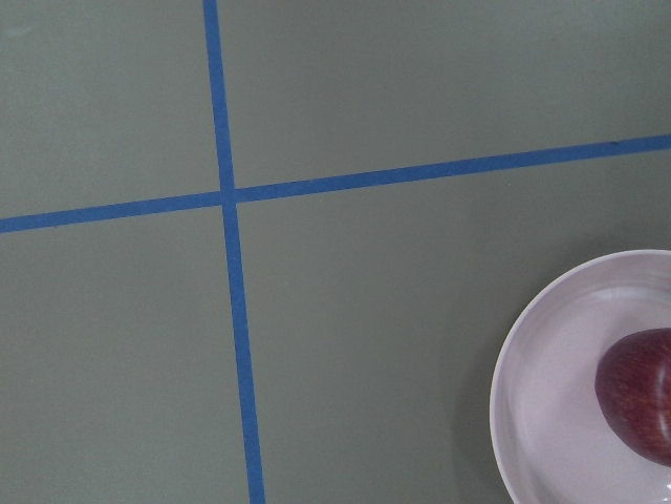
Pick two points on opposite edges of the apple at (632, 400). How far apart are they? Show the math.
Physical size ~ 6.5 cm
Opposite edges: (632, 334), (632, 449)
Size in the image = 449 - 334 = 115 px
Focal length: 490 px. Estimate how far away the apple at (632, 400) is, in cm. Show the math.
Distance from the camera = focal length * physical size / size in the image = 490 * 6.5 / 115 = 27.7 cm
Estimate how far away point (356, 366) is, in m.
0.328
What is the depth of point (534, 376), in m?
0.315
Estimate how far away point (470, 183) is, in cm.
33.5
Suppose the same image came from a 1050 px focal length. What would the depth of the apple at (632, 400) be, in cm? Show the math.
Distance from the camera = focal length * physical size / size in the image = 1050 * 6.5 / 115 = 59.3 cm
